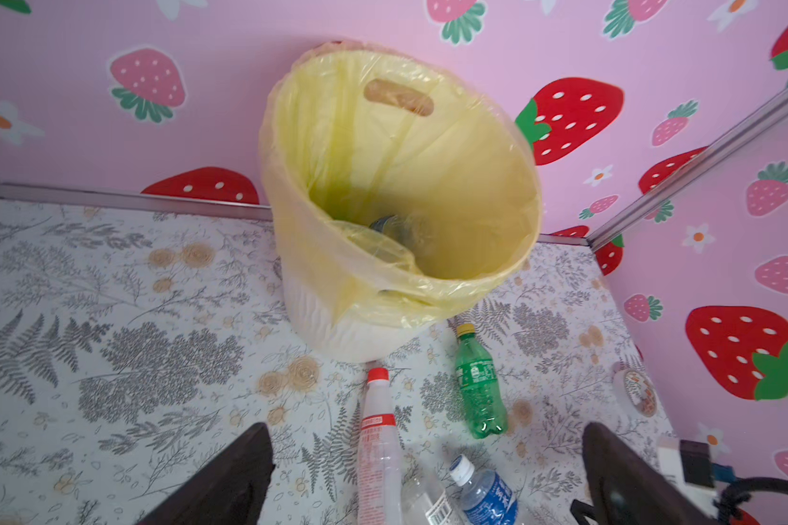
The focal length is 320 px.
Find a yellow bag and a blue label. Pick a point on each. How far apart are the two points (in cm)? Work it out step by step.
Yellow bag: pixel (381, 139), depth: about 42.6 cm
Blue label: pixel (488, 511), depth: about 40.3 cm
Gap in the image plane: about 46.8 cm
Depth gap = 42.6 - 40.3 = 2.3 cm
Total distance = sqrt(gap in the image plane^2 + depth gap^2) = sqrt(46.8^2 + 2.3^2) = 46.9 cm
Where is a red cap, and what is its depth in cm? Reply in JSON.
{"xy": [378, 372], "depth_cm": 45.6}
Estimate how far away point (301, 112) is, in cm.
30.8
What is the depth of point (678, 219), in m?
0.731
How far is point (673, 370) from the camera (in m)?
0.733
